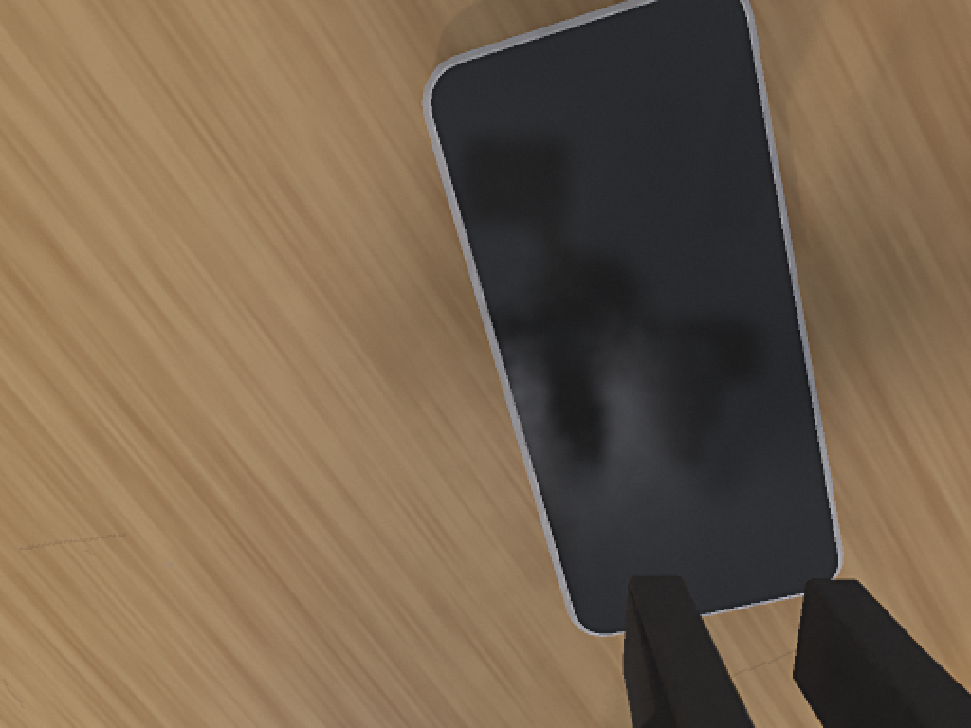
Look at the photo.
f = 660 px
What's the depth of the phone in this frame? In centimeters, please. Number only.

14.6

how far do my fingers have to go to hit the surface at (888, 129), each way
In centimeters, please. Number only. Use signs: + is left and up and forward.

(-4.3, 8.7, 5.2)

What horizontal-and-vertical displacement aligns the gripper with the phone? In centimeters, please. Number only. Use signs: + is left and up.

(1.0, 5.0)

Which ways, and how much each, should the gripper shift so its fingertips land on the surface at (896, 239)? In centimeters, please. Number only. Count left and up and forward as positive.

(-4.8, 6.4, 5.2)

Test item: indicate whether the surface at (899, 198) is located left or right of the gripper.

right

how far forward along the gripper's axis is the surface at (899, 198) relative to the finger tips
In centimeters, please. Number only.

5.2

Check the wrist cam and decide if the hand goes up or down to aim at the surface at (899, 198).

up

